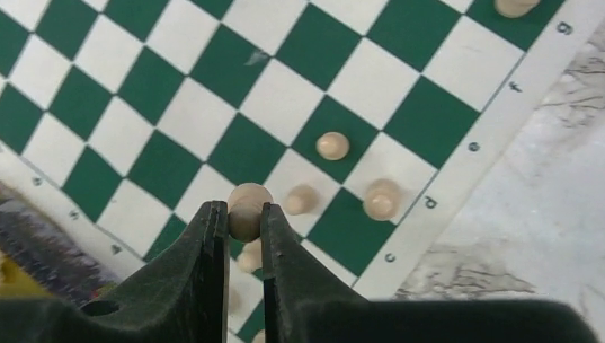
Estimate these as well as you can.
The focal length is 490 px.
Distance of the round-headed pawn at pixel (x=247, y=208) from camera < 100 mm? no
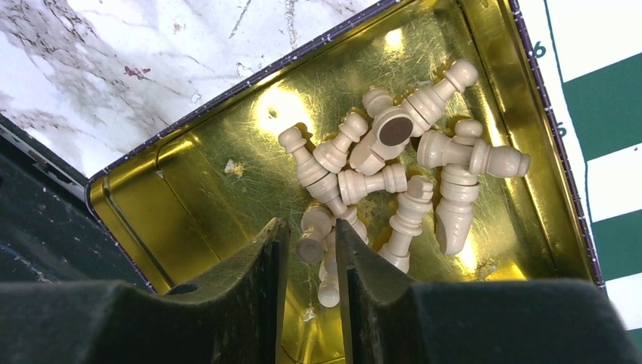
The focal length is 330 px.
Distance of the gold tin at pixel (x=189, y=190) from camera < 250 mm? yes
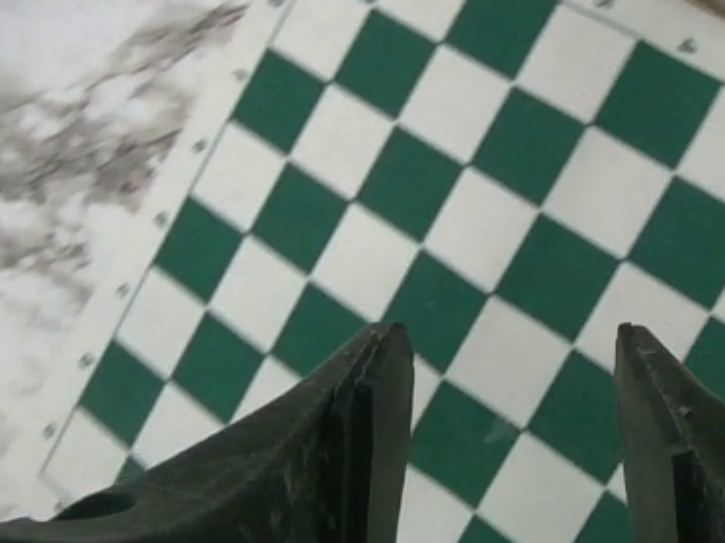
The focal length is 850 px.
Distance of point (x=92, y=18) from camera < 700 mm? yes
